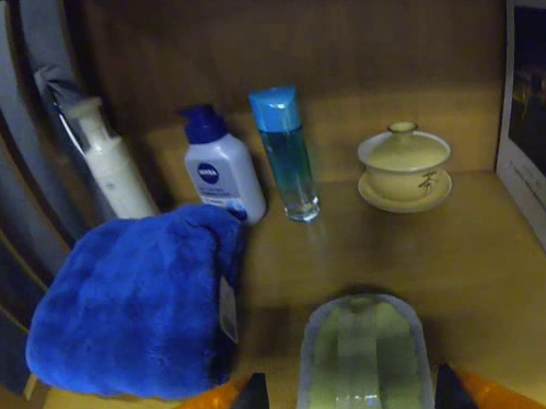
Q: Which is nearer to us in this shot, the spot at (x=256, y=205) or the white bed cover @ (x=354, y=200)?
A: No white bed cover visible
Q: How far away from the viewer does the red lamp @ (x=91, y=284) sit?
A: No red lamp visible
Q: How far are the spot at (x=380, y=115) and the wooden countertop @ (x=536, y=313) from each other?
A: Approximately 255 mm
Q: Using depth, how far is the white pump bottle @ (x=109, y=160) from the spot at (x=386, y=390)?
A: Approximately 319 mm
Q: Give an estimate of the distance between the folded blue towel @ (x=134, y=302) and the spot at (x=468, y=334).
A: Approximately 222 mm
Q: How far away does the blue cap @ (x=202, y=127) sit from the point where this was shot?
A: Approximately 302 mm
